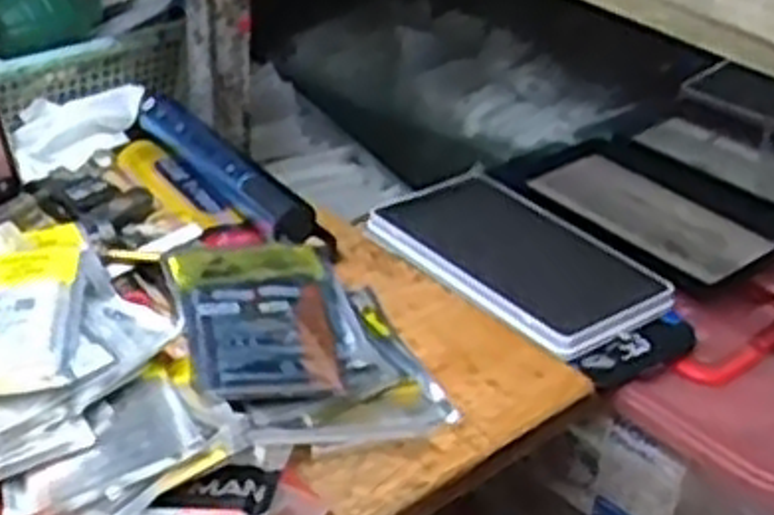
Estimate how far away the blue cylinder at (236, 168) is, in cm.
71.2
